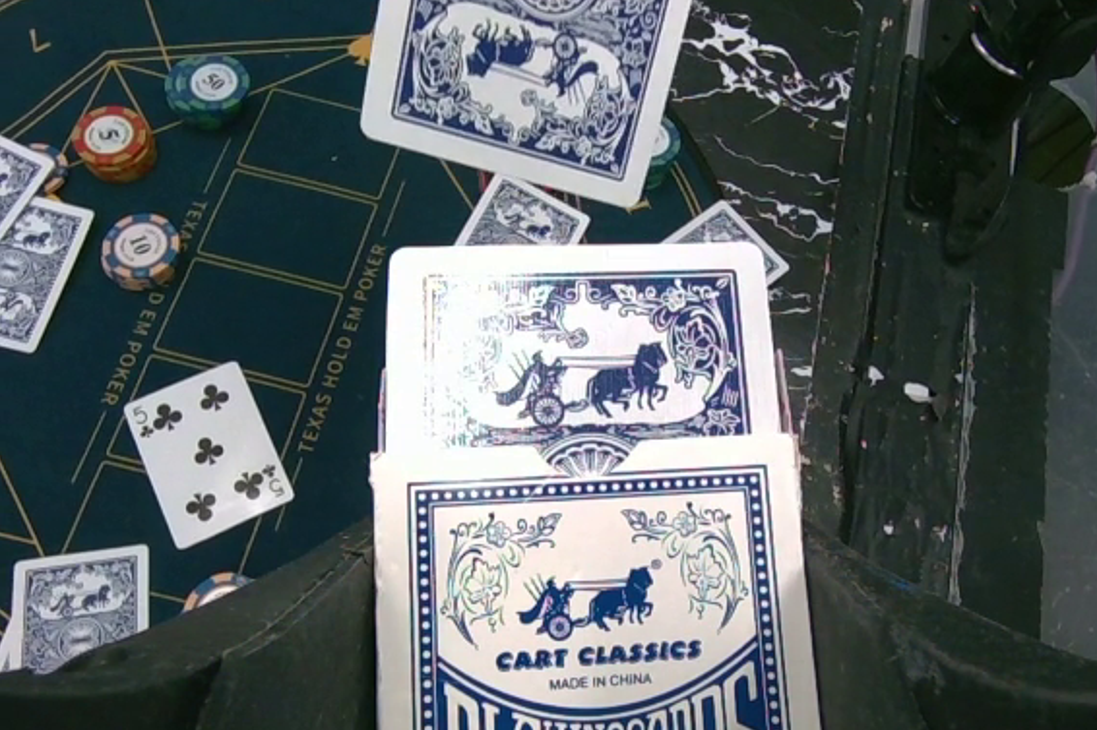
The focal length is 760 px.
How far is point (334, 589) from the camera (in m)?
0.094
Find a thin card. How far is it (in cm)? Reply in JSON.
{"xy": [39, 250], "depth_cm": 42.2}
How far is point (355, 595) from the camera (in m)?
0.100
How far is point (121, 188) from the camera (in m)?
0.444
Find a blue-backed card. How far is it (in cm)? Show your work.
Pixel: (576, 355)
Opposite edges: (389, 361), (773, 356)
Span in the image = √((773 - 389)² + (361 - 356)²) = 384 px
Physical span ≈ 6.2 cm
Distance = focal length × physical span / span in the image = 760 × 6.2 / 384 = 12.3 cm
